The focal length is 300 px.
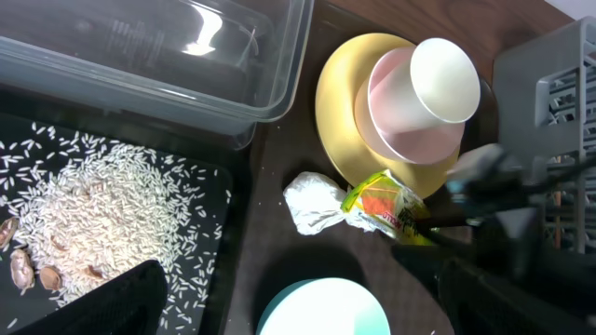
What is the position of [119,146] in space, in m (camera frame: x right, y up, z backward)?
(-0.146, 0.018, -0.243)

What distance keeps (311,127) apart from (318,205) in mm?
81

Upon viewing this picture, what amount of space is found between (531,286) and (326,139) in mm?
193

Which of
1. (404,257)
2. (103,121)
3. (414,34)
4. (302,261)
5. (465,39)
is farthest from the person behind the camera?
(465,39)

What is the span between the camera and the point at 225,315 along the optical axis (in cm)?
25.1

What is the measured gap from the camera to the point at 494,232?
21.2cm

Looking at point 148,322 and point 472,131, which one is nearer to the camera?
point 148,322

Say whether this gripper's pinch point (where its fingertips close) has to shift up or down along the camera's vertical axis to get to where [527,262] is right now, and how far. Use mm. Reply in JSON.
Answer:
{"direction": "down", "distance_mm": 27}

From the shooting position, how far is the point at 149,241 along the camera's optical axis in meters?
0.240

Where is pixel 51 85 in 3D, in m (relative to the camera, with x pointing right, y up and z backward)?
(-0.160, 0.054, -0.192)

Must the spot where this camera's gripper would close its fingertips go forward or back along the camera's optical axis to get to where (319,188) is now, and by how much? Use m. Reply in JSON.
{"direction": "forward", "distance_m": 0.170}

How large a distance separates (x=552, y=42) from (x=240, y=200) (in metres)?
0.410

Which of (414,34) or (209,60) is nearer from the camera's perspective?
(209,60)

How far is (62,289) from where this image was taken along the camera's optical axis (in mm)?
215

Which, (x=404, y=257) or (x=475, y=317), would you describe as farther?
(x=404, y=257)

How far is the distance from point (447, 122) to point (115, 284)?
254mm

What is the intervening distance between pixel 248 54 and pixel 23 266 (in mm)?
242

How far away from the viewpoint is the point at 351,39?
319 millimetres

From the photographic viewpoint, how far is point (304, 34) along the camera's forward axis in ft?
0.647

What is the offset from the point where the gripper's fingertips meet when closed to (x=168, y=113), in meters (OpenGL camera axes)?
(-0.098, 0.074, -0.129)

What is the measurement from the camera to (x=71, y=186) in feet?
0.744

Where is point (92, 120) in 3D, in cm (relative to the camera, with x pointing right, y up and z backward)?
(-16.3, 3.8, -23.6)

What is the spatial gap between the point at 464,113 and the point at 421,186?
0.313ft

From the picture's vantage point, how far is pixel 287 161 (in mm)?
291

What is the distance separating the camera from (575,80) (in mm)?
327

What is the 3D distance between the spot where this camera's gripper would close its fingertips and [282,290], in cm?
19.3

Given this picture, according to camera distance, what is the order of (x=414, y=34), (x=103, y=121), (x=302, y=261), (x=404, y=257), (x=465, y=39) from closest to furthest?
(x=103, y=121) < (x=404, y=257) < (x=302, y=261) < (x=414, y=34) < (x=465, y=39)
